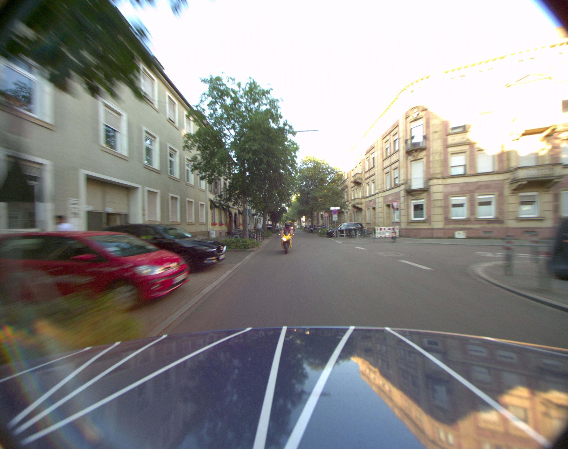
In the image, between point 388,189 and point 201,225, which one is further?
point 388,189

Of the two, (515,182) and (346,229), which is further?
(346,229)

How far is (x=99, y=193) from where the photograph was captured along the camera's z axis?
985 centimetres

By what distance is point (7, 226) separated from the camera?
6221 mm

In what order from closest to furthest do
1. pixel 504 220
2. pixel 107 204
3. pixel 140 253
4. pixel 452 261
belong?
pixel 140 253, pixel 452 261, pixel 107 204, pixel 504 220

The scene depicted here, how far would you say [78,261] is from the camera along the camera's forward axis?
4356 mm

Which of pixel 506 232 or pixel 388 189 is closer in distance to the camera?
pixel 506 232

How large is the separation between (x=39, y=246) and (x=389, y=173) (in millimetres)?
25002

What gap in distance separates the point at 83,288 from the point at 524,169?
23195mm

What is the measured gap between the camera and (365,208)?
28406 millimetres

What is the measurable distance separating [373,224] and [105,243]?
88.7 feet

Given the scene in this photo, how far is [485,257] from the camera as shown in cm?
913

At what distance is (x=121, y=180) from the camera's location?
1041 cm

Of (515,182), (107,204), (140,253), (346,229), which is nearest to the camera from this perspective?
(140,253)

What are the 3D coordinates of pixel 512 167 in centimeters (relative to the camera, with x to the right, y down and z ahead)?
(1687, -439, 1483)

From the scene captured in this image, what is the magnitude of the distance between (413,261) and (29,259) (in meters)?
11.4

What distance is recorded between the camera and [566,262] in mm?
4853

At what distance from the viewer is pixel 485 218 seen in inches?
621

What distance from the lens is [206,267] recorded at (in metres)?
6.50

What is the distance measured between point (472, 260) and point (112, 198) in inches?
696

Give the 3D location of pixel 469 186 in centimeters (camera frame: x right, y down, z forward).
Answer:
(1472, -325, 1595)

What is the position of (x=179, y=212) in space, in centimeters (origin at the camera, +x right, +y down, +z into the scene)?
(-845, -115, 1598)

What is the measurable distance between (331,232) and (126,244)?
21.1 meters
